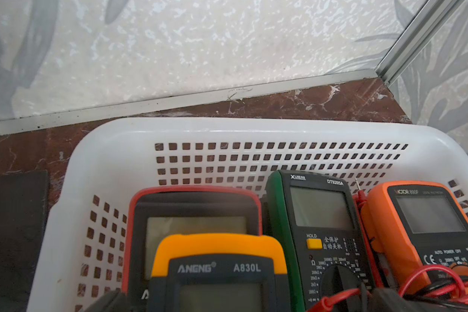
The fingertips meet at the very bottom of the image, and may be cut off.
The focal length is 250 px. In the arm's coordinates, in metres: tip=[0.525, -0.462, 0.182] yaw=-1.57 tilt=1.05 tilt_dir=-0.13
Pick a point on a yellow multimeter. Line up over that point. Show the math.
Yellow multimeter: at (219, 311)
Going straight down, the gripper lands at: (233, 309)
Gap right in the picture ~ -0.006 m
Gap up in the picture ~ -0.001 m
Picture right, in the arm's axes = (cos(yaw), sin(yaw)) = (cos(-1.57), sin(-1.57)) = (0.001, -1.000)
Picture up, in the arm's axes = (-sin(yaw), cos(yaw)) = (1.000, 0.001)
Move = gap right * picture right + gap up * picture up = -0.006 * (0.001, -1.000) + (-0.001) * (1.000, 0.001) = (-0.001, 0.006) m
New position = tip + move = (0.525, -0.462) + (-0.001, 0.006) = (0.524, -0.456) m
Distance to move = sqrt((-0.001)**2 + 0.006**2) = 0.006 m
Lined up before moving (within 0.02 m)? 0.006 < 0.02, so yes
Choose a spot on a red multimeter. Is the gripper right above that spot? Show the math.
Red multimeter: at (193, 205)
Going straight down, the gripper lands at: (233, 309)
Gap right in the picture ~ -0.024 m
Gap up in the picture ~ 0.056 m
Picture right, in the arm's axes = (cos(yaw), sin(yaw)) = (cos(-1.57), sin(-1.57)) = (0.001, -1.000)
Picture up, in the arm's axes = (-sin(yaw), cos(yaw)) = (1.000, 0.001)
Move = gap right * picture right + gap up * picture up = -0.024 * (0.001, -1.000) + 0.056 * (1.000, 0.001) = (0.056, 0.024) m
New position = tip + move = (0.525, -0.462) + (0.056, 0.024) = (0.581, -0.438) m
Distance to move = sqrt(0.056**2 + 0.024**2) = 0.061 m
Lined up (within 0.02 m)? 0.061 >= 0.02, so no
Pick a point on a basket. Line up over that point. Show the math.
Basket: at (241, 131)
Going straight down, the gripper lands at: (233, 309)
Gap right in the picture ~ 0.007 m
Gap up in the picture ~ 0.122 m
Picture right, in the arm's axes = (cos(yaw), sin(yaw)) = (cos(-1.57), sin(-1.57)) = (0.001, -1.000)
Picture up, in the arm's axes = (-sin(yaw), cos(yaw)) = (1.000, 0.001)
Move = gap right * picture right + gap up * picture up = 0.007 * (0.001, -1.000) + 0.122 * (1.000, 0.001) = (0.122, -0.007) m
New position = tip + move = (0.525, -0.462) + (0.122, -0.007) = (0.647, -0.469) m
Distance to move = sqrt(0.122**2 + (-0.007)**2) = 0.122 m
Lined up before moving (within 0.02 m)? 0.122 >= 0.02, so no
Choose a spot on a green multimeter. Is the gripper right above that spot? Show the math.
Green multimeter: at (318, 208)
Going straight down, the gripper lands at: (233, 309)
Gap right in the picture ~ 0.085 m
Gap up in the picture ~ 0.079 m
Picture right, in the arm's axes = (cos(yaw), sin(yaw)) = (cos(-1.57), sin(-1.57)) = (0.001, -1.000)
Picture up, in the arm's axes = (-sin(yaw), cos(yaw)) = (1.000, 0.001)
Move = gap right * picture right + gap up * picture up = 0.085 * (0.001, -1.000) + 0.079 * (1.000, 0.001) = (0.079, -0.085) m
New position = tip + move = (0.525, -0.462) + (0.079, -0.085) = (0.604, -0.547) m
Distance to move = sqrt(0.079**2 + (-0.085)**2) = 0.116 m
Lined up (within 0.02 m)? 0.116 >= 0.02, so no
